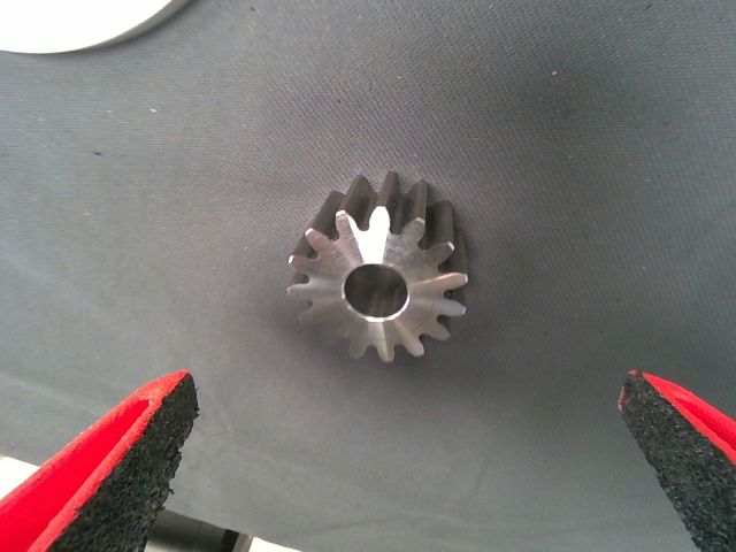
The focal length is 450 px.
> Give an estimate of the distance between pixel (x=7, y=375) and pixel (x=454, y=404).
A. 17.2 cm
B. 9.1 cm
A
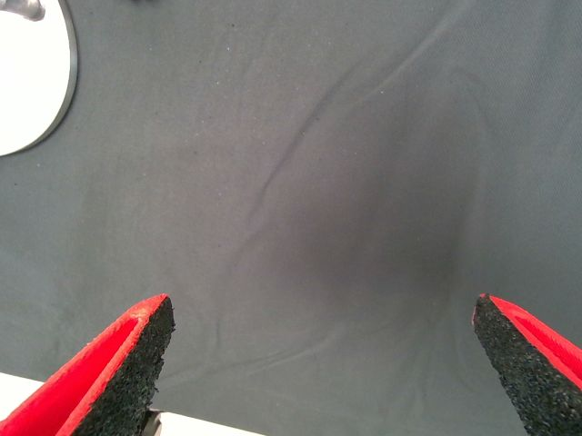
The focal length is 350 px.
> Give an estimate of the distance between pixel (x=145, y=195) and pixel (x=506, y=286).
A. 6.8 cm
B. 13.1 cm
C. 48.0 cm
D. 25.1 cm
D
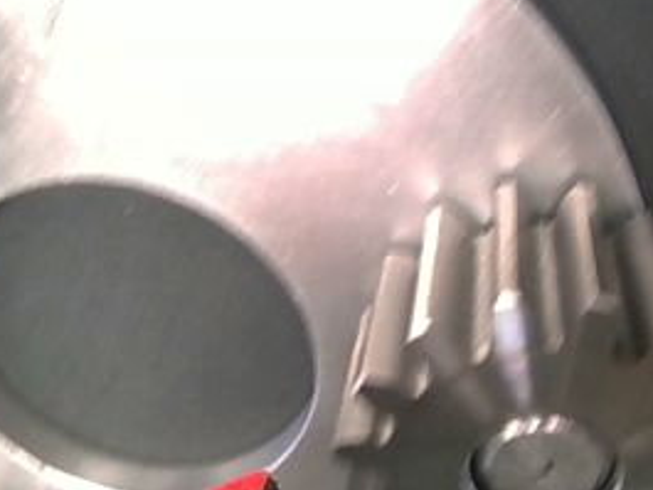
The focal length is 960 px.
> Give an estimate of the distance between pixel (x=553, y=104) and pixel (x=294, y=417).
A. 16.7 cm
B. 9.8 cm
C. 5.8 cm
C
